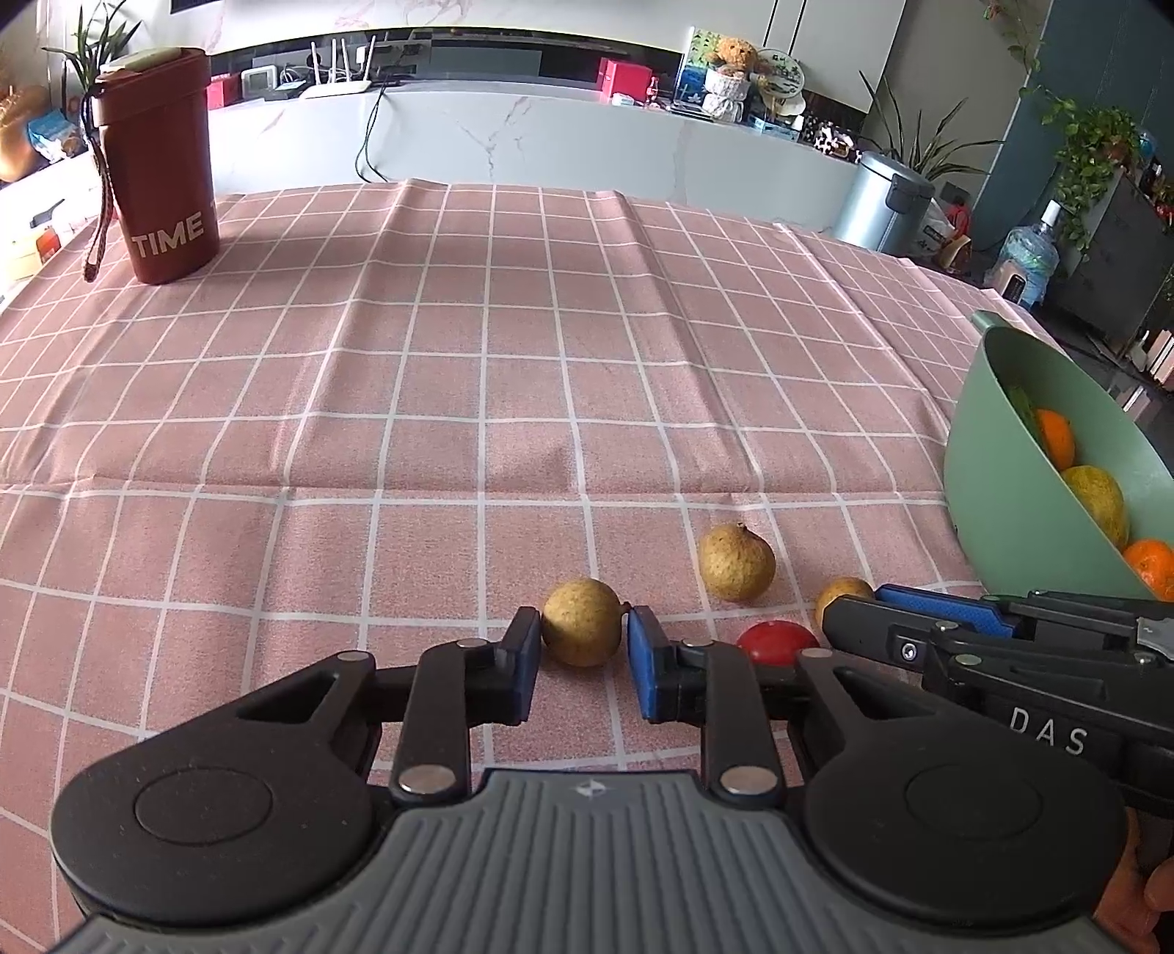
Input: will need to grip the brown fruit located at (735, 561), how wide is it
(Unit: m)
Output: 0.026 m
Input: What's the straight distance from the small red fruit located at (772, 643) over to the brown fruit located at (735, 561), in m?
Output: 0.030 m
